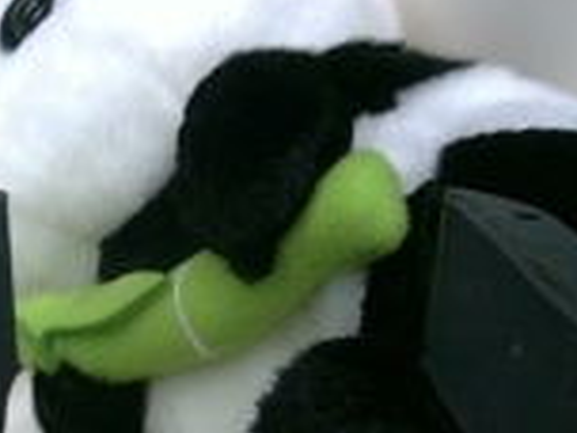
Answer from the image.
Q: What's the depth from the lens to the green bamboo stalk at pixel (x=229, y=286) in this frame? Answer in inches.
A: around 6 inches
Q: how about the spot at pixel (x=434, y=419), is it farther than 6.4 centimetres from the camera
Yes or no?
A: yes
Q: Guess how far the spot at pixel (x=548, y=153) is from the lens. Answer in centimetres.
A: around 16 centimetres
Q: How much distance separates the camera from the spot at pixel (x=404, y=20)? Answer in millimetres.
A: around 221 millimetres
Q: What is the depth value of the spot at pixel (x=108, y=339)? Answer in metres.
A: around 0.17 metres
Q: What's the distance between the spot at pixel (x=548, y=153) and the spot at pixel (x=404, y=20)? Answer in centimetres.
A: around 8 centimetres
